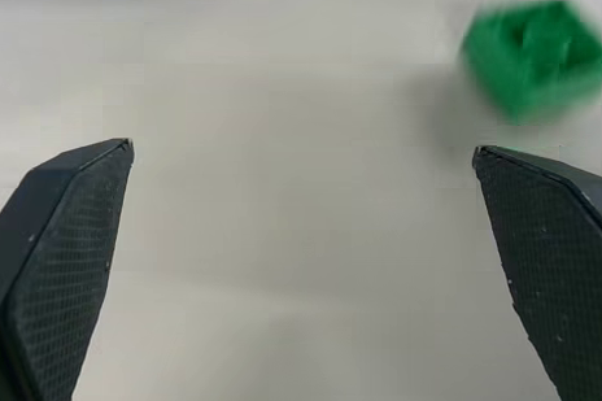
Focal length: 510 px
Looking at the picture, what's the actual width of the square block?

around 0.038 meters

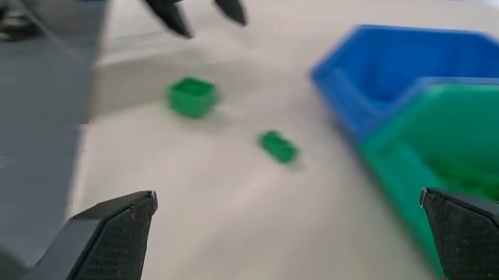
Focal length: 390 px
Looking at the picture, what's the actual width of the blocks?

around 0.042 meters

